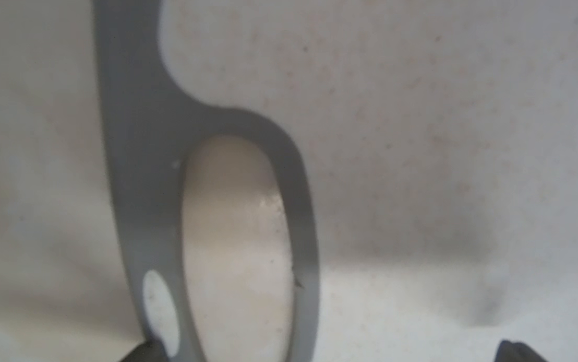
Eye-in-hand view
- camera range to the oval cutout at pixel <237, 267>: 87mm
- the spot at <522, 361> camera distance: 81mm
- the spot at <14, 185> range from camera: 75mm
- dist the spot at <364, 81> to the oval cutout at pixel <237, 267>: 51mm
